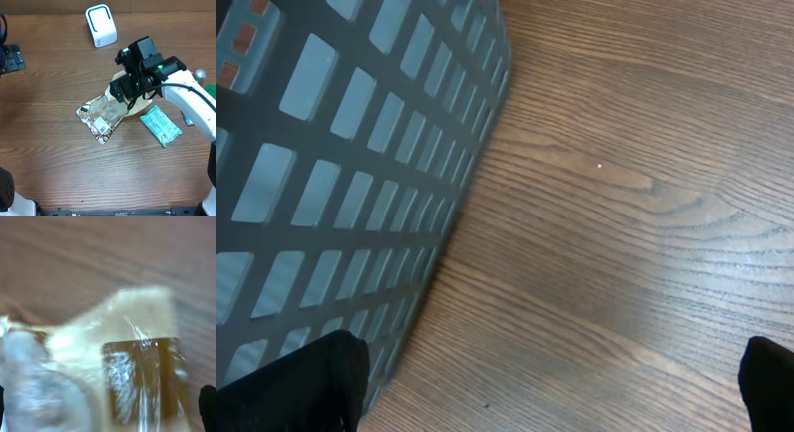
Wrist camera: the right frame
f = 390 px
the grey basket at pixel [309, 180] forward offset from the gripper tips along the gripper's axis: 62 mm
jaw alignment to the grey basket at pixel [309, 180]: 87 mm to the left and 22 mm up
